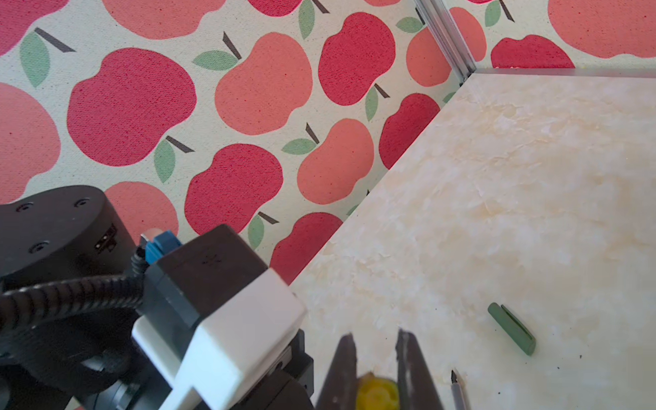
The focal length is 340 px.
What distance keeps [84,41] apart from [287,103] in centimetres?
30.2

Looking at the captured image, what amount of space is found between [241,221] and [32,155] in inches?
12.22

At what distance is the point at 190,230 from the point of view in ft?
2.148

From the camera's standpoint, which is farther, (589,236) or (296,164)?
(296,164)

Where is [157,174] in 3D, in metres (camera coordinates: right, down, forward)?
(-0.279, -0.053, 0.606)

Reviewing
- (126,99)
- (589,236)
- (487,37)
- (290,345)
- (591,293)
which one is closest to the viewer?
(290,345)

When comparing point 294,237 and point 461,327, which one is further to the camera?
point 294,237

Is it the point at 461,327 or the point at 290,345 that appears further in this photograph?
the point at 461,327

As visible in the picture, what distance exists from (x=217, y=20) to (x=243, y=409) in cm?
55.7

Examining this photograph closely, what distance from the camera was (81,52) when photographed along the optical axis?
51.7 centimetres

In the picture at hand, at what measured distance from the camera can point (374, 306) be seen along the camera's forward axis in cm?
49.7

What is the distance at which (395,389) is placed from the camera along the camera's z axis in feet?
0.256

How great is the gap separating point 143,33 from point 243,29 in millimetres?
145

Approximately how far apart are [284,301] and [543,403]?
11.70 inches

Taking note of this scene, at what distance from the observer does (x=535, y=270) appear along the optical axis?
1.164ft

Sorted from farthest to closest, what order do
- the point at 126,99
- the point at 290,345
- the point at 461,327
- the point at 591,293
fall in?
the point at 126,99, the point at 461,327, the point at 591,293, the point at 290,345

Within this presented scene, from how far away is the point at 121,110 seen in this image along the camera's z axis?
55.9 cm

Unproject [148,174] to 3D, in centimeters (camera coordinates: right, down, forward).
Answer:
(-29.2, -5.3, 60.3)

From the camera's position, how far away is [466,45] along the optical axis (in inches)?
26.81

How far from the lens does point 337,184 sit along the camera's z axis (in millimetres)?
722

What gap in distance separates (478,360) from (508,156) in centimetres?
27.5

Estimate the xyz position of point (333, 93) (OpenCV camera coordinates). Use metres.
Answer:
(0.014, -0.213, 0.657)

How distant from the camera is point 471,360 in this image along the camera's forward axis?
0.358m
